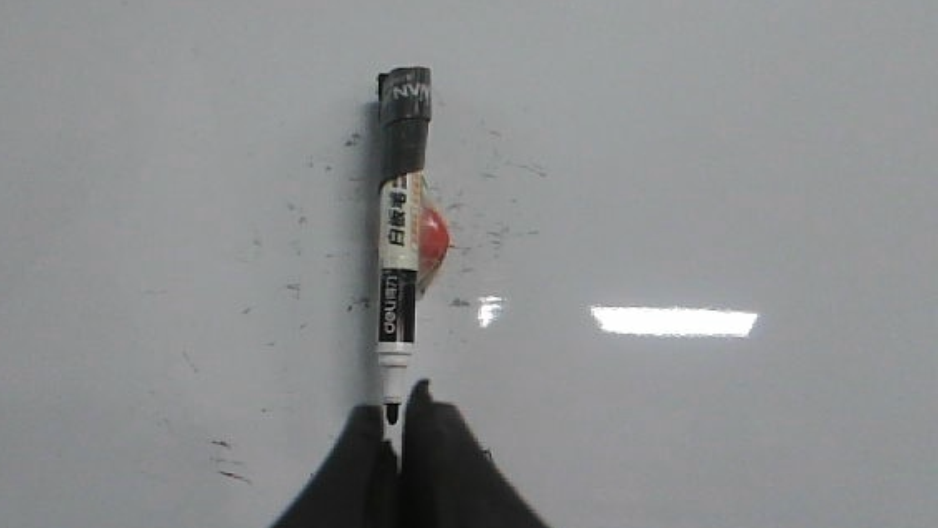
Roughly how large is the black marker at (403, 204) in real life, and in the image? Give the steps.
True size ≈ 13.2 cm
Opposite edges: (402, 401), (405, 69)
Size in the image = √((405 − 402)² + (401 − 69)²) = 332 px
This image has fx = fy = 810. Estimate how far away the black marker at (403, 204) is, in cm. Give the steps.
Depth = focal length × true size / size in the image = 810 × 13.2 / 332 = 32.2 cm
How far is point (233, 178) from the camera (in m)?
0.34
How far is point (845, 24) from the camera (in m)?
0.35
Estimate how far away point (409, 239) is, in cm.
31.1
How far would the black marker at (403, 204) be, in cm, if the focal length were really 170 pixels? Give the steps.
Depth = focal length × true size / size in the image = 170 × 13.2 / 332 = 6.8 cm
